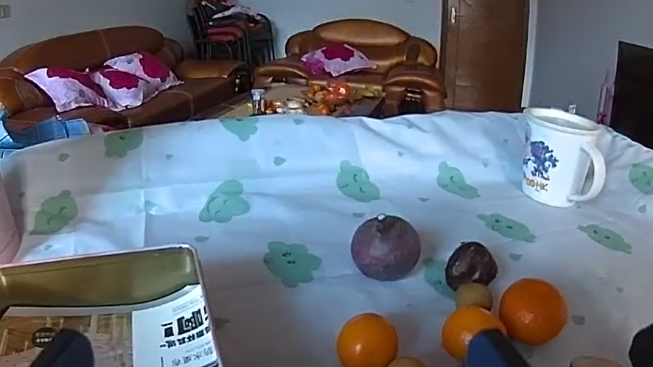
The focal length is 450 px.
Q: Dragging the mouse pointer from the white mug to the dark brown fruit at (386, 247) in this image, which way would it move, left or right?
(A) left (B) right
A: A
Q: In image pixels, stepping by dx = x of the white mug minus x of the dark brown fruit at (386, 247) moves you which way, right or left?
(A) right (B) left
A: A
